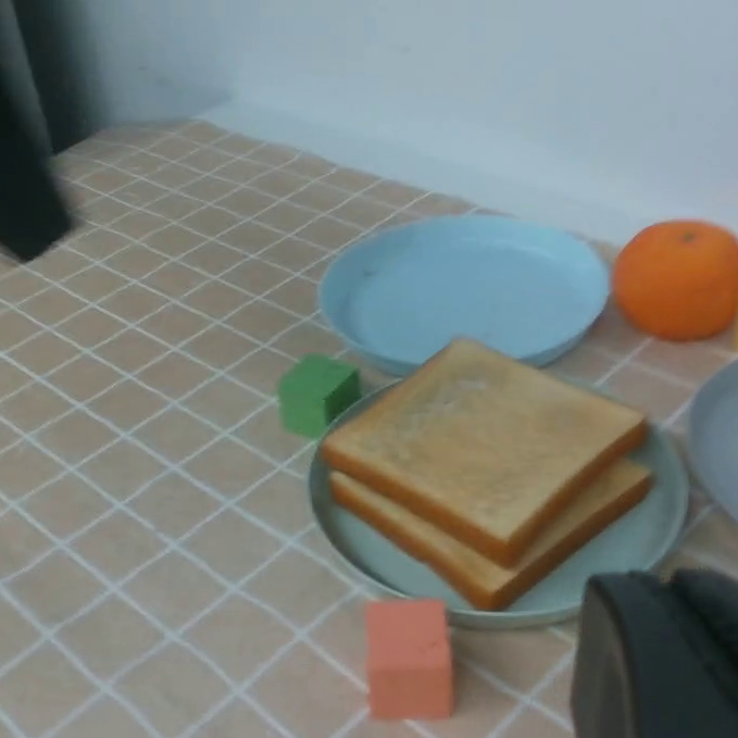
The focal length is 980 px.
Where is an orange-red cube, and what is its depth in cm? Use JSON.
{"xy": [409, 634], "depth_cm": 41.3}
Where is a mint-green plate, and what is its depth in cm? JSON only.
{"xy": [630, 547], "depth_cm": 47.5}
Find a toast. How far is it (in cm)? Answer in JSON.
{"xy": [482, 443], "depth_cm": 48.4}
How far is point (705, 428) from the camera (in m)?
0.530
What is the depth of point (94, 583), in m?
0.505
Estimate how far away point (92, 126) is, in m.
1.267
